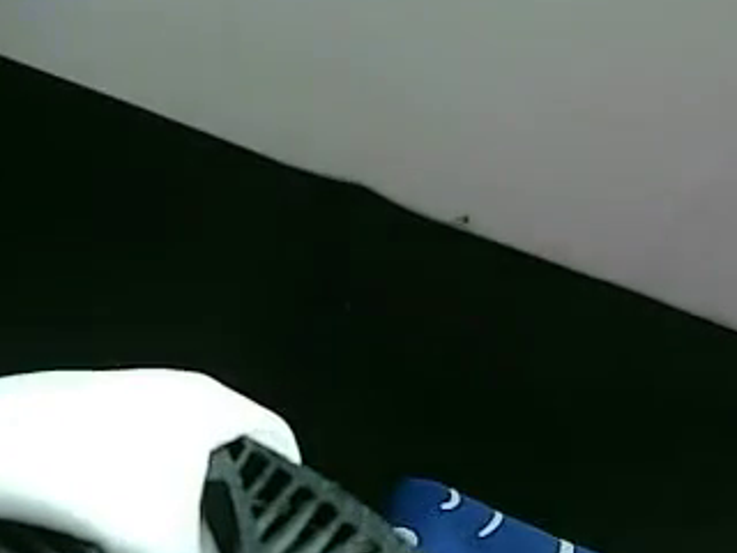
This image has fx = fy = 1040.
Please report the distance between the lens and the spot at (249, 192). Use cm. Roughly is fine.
approximately 45 centimeters
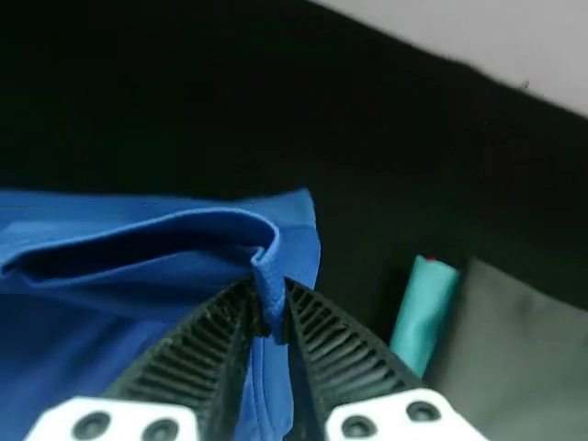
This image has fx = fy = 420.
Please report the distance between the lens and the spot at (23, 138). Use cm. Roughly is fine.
approximately 27 centimeters
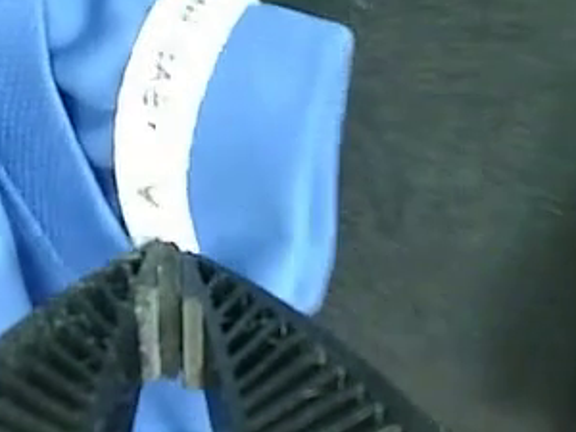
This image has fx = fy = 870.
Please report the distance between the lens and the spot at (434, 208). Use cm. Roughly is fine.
approximately 17 centimeters
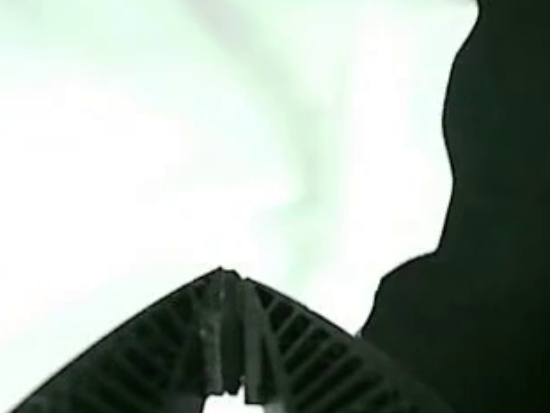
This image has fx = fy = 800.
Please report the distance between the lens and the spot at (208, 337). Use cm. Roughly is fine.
approximately 12 centimeters
